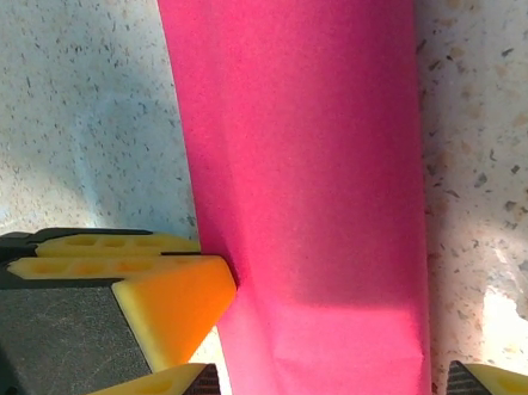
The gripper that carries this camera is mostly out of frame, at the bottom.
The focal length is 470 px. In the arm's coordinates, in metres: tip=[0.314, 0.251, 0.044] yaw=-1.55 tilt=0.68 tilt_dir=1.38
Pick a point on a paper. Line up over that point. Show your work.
Paper: at (286, 16)
Spot straight below the gripper: (394, 334)
Gap right in the picture ≈ -0.024 m
Gap up in the picture ≈ 0.071 m
Picture right, in the arm's axes = (cos(yaw), sin(yaw)) = (cos(-1.55), sin(-1.55)) = (0.021, -1.000)
Picture up, in the arm's axes = (-sin(yaw), cos(yaw)) = (1.000, 0.021)
Move = gap right * picture right + gap up * picture up = -0.024 * (0.021, -1.000) + 0.071 * (1.000, 0.021) = (0.070, 0.025) m
New position = tip + move = (0.314, 0.251) + (0.070, 0.025) = (0.384, 0.276) m
Distance to move = sqrt(0.070^2 + 0.025^2) = 0.074 m
Lined up before the move (within 0.02 m)? 0.074 >= 0.02, so no
